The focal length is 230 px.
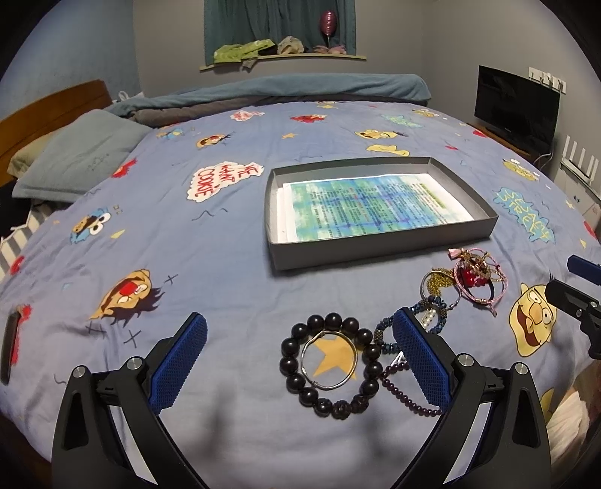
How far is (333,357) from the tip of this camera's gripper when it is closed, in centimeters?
7.4

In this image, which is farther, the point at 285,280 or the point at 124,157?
the point at 124,157

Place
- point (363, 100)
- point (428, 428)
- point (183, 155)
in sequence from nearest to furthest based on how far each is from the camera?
point (428, 428) → point (183, 155) → point (363, 100)

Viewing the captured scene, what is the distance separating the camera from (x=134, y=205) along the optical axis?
371 mm

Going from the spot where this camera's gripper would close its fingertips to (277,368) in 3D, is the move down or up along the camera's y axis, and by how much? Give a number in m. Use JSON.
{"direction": "down", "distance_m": 0.060}

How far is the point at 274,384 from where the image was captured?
0.157 m

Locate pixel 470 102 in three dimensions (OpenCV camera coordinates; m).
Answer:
(1.377, -1.188, 1.209)

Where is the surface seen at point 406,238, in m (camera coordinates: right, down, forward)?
(0.110, -0.010, 0.223)

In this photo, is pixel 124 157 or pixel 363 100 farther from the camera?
pixel 363 100

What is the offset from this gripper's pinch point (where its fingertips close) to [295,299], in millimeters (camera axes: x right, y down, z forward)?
(-4, 13, 82)

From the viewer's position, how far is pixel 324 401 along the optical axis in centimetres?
14.3

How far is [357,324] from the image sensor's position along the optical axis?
0.594 feet

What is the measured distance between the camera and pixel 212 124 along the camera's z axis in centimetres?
76.7

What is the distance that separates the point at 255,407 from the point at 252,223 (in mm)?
227

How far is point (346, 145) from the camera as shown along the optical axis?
492mm

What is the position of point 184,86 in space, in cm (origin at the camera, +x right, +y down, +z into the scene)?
(-112.4, -156.7, 162.7)

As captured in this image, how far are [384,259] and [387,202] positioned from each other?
11.7 cm

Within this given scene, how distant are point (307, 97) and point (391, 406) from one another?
1.235m

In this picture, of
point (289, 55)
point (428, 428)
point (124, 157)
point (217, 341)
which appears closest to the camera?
point (428, 428)

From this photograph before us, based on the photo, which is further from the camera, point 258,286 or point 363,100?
point 363,100

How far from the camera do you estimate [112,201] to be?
390 millimetres

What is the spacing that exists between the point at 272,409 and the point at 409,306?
15.0 cm

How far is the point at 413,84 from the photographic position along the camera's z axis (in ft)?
3.082

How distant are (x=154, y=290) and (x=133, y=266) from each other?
0.234 ft

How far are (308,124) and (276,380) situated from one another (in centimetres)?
71.4

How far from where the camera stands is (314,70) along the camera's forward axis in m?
1.763

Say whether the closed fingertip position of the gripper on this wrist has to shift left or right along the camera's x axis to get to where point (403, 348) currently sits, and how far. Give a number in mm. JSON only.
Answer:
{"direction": "right", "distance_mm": 48}
